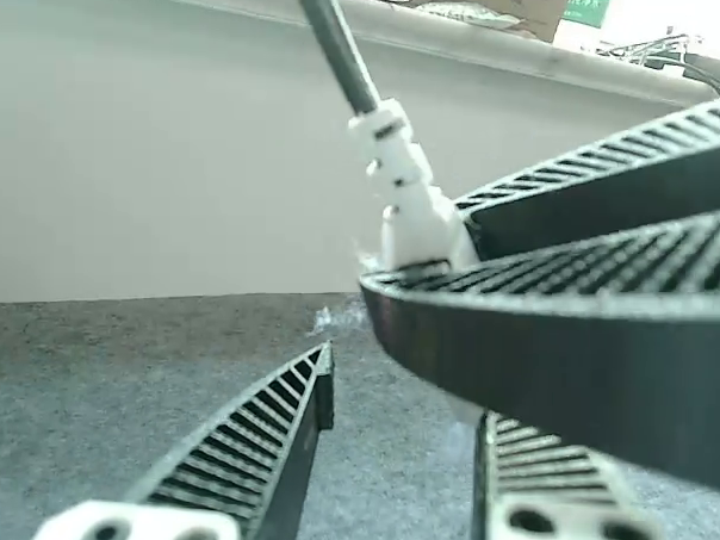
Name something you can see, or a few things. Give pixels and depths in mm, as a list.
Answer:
- held plug (411, 215): 84 mm

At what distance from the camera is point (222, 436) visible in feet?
0.332

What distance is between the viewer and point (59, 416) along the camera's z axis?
1.072 ft

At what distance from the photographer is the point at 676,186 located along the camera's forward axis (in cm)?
7.7

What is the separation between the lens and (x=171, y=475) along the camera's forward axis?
9.0cm

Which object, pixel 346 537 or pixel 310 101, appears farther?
pixel 310 101

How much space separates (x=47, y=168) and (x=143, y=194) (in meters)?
0.068

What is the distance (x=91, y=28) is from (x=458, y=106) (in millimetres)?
311

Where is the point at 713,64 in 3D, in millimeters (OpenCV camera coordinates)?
(421, -244, 642)

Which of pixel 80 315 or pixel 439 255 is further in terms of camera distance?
pixel 80 315

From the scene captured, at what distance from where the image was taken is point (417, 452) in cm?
35.1

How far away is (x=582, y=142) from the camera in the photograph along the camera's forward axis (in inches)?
23.28

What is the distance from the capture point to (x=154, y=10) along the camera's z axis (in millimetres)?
386

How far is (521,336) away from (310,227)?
45.9 cm

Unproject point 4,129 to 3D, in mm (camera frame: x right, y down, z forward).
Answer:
(-249, -98, 378)

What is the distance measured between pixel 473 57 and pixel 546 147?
0.482 feet

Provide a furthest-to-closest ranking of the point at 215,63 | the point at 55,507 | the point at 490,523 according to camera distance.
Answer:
the point at 215,63 > the point at 55,507 > the point at 490,523

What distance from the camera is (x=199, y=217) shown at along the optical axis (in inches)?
18.12
